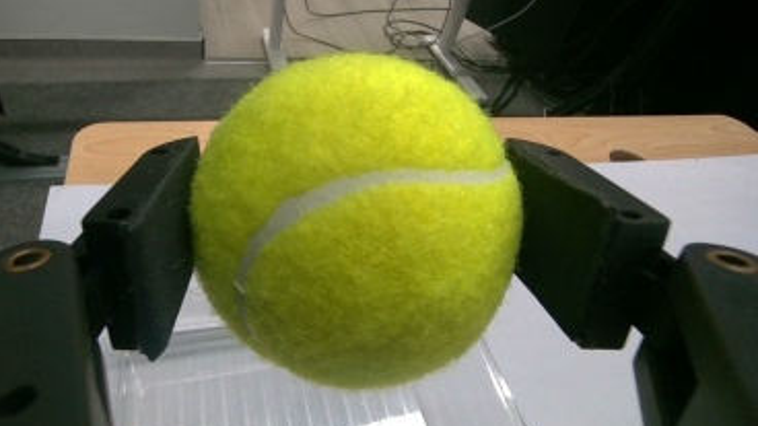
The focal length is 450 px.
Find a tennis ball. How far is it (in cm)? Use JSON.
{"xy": [355, 194], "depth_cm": 7.6}
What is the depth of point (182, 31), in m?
1.65
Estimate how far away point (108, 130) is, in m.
0.39
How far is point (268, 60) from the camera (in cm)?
178.3
